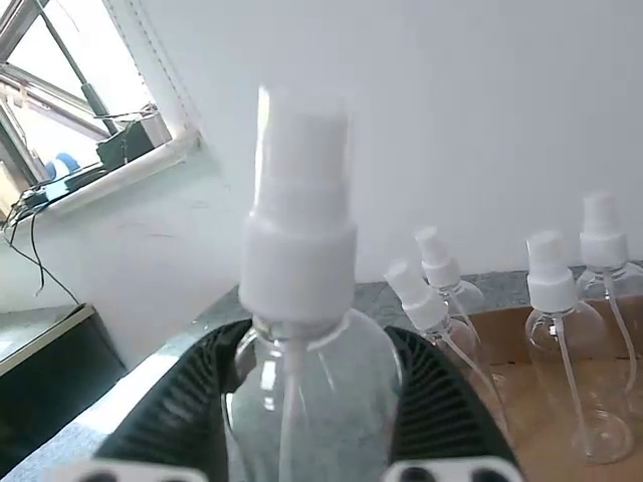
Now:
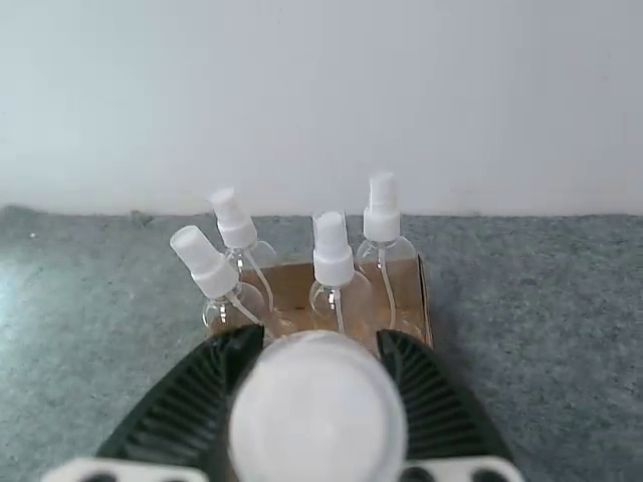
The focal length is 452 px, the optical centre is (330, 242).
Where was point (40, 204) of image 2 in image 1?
hidden
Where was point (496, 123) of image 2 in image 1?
out of view
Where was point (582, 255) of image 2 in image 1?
out of view
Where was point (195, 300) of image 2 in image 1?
hidden
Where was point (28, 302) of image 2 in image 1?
hidden
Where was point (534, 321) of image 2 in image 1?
out of view
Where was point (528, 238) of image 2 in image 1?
out of view
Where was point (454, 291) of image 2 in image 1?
out of view
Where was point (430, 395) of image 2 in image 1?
on the gripper
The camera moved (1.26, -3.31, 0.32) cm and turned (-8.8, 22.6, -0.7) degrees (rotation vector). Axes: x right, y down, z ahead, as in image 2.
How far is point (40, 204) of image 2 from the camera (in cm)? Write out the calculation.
Match in image 1: hidden, so can't triangulate
Estimated depth ≈ 63.3 cm
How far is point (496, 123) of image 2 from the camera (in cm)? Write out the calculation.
Match in image 1: out of view, so can't triangulate
Estimated depth ≈ 41.9 cm
